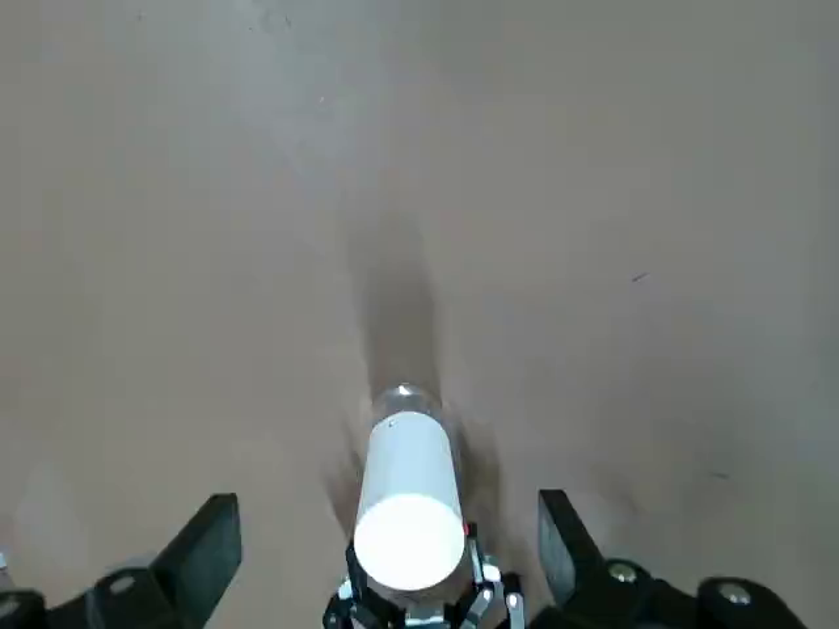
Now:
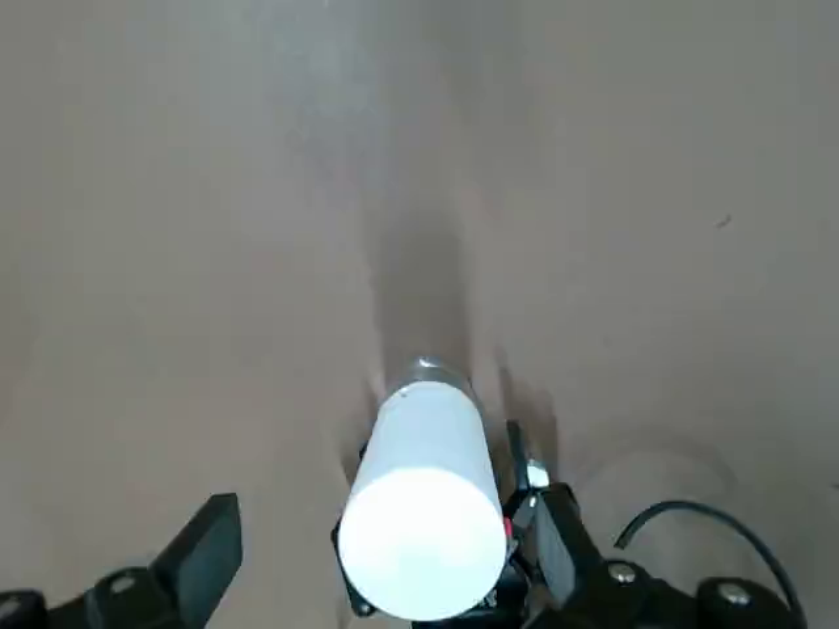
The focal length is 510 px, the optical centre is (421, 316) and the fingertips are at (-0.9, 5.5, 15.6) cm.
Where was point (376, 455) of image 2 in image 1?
[374, 479]
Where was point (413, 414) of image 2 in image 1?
[399, 446]
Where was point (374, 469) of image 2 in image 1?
[374, 493]
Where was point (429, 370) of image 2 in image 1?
[407, 396]
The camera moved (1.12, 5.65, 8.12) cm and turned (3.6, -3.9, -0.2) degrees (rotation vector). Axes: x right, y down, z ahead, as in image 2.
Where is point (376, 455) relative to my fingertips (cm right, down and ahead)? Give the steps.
In image 1: (374, 479)
Lens distortion: small
Corrected for the turn = (374, 479) rotated by (-3.6, 3.9, 0.2) degrees = (408, 514)
Shift in y = 514 - 455 = 59 px
Pixels from centre = 514 - 316 = 198 px
Depth = (focal length * move down - pixels from centre * move ahead) / shift = (510 * 5.65 - 198 * 8.12) / 59 = (2881.5 - 1607.76) / 59 = 1273.74 / 59 = 21.6 cm
Right of the camera = (x - centre x) * depth / focal length = (376 - 421) * 21.6 / 510 = -1.9 cm
Down from the camera = (y - centre y) * depth / focal length = (455 - 316) * 21.6 / 510 = 5.9 cm
From the fingertips = (right, down, depth) - fingertips = (-1.9, 5.9, 21.6) - (-0.9, 5.5, 15.6) = (-1.0, 0.4, 6.0) cm
Is that point where the fingertips would close? no
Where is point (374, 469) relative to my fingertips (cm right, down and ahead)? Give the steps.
In image 1: (374, 493)
Lens distortion: small
Corrected for the turn = (374, 493) rotated by (-3.6, 3.9, 0.2) degrees = (407, 529)
Shift in y = 529 - 469 = 60 px
Pixels from centre = 529 - 316 = 213 px
Depth = (focal length * move down - pixels from centre * move ahead) / shift = (510 * 5.65 - 213 * 8.12) / 60 = (2881.5 - 1729.56) / 60 = 1151.94 / 60 = 19.2 cm
Right of the camera = (x - centre x) * depth / focal length = (374 - 421) * 19.2 / 510 = -1.8 cm
Down from the camera = (y - centre y) * depth / focal length = (469 - 316) * 19.2 / 510 = 5.8 cm
From the fingertips = (right, down, depth) - fingertips = (-1.8, 5.8, 19.2) - (-0.9, 5.5, 15.6) = (-0.9, 0.3, 3.6) cm
Is that point where the fingertips would close? no
